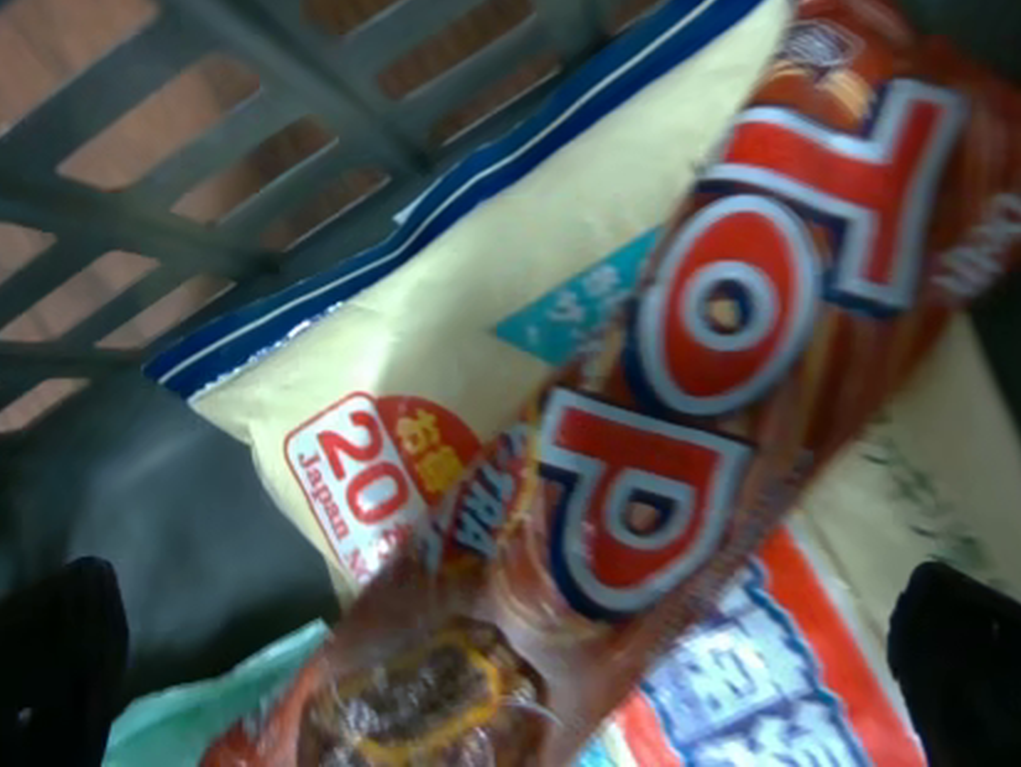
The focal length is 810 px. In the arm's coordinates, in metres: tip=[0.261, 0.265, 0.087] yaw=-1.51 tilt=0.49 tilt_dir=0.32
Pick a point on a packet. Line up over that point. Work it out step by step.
Packet: pixel (587, 540)
Going straight down, the gripper lands at: (519, 553)
Offset right in the image ≈ 0.010 m
Offset up in the image ≈ 0.002 m
Image right, in the arm's axes = (cos(yaw), sin(yaw)) = (cos(-1.51), sin(-1.51)) = (0.061, -0.998)
Image up, in the arm's axes = (-sin(yaw), cos(yaw)) = (0.998, 0.061)
Move = offset right * image right + offset up * image up = 0.010 * (0.061, -0.998) + 0.002 * (0.998, 0.061) = (0.003, -0.010) m
Target = tip + move = (0.261, 0.265) + (0.003, -0.010) = (0.264, 0.255) m
Distance to move = sqrt(0.003^2 + (-0.010)^2) = 0.010 m
Lined up before the move (within 0.02 m)? 0.010 < 0.02, so yes
